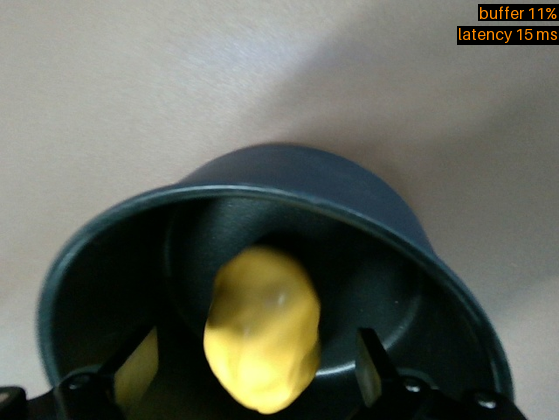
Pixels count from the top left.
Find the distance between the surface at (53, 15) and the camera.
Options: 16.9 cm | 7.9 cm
16.9 cm

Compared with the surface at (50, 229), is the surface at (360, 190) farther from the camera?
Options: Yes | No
No

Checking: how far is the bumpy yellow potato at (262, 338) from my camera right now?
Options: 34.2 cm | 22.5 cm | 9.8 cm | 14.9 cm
14.9 cm

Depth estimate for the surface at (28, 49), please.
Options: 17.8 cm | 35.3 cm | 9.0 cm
17.8 cm

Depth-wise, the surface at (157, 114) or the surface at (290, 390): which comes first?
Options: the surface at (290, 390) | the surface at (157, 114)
the surface at (290, 390)

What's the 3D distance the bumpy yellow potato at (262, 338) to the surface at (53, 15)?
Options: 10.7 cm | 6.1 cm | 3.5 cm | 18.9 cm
18.9 cm

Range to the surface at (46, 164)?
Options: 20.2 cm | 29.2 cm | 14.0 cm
20.2 cm

